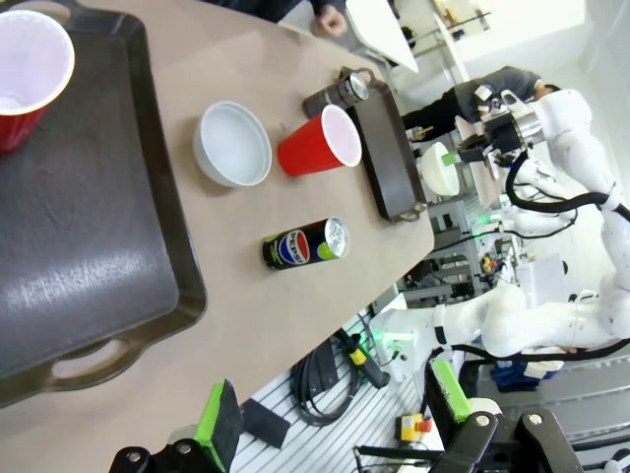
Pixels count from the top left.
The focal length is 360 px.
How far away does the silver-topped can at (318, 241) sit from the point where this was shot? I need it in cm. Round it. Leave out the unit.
43
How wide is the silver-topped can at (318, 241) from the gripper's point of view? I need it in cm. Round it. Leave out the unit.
5
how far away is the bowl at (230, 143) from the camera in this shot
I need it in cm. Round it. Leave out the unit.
48
